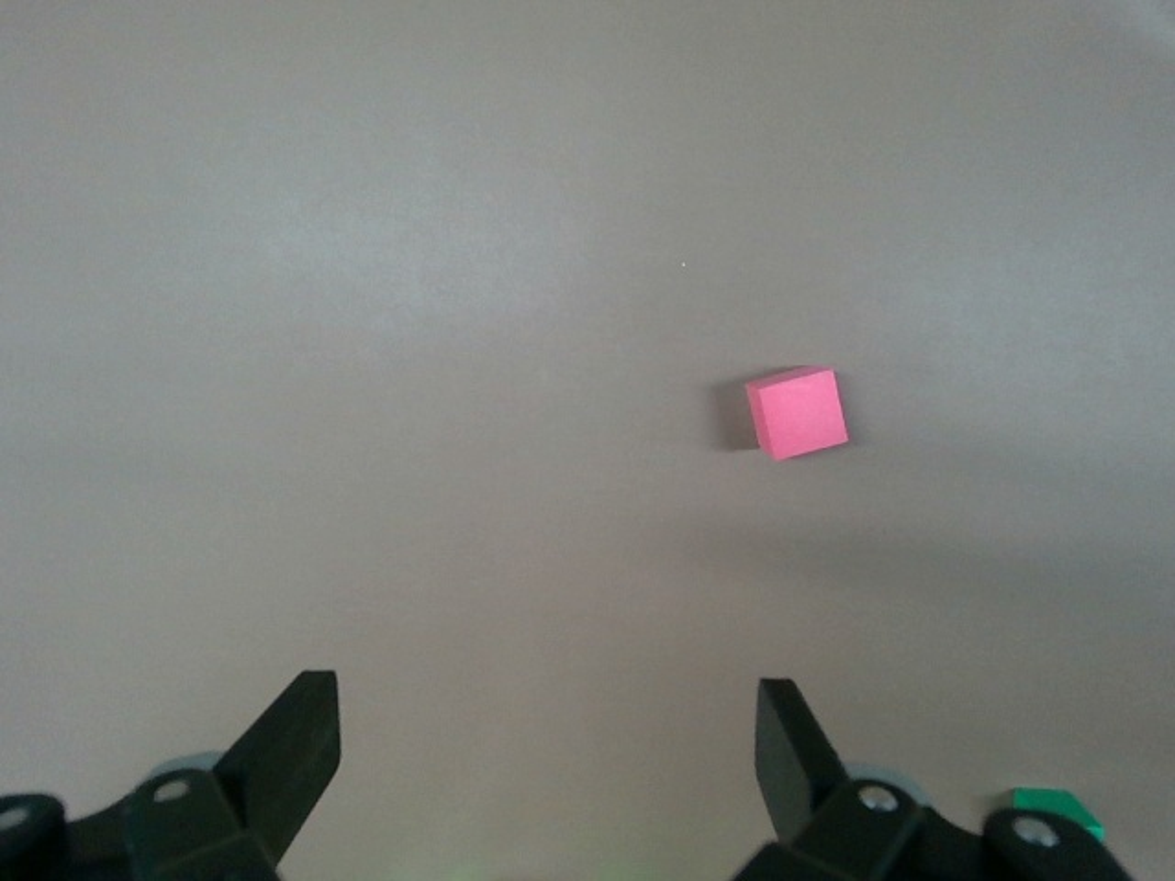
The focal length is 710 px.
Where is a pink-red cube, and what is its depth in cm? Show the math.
Location: (797, 412)
Endpoints: (755, 421), (839, 403)
Apparent size = √((839 − 755)² + (421 − 403)²) = 86 px
Physical size ≈ 6.6 cm
Depth = focal length × physical size / apparent size = 710 × 6.6 / 86 = 54.5 cm
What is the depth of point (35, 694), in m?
0.695
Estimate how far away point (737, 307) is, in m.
0.602
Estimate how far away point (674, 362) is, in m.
0.613
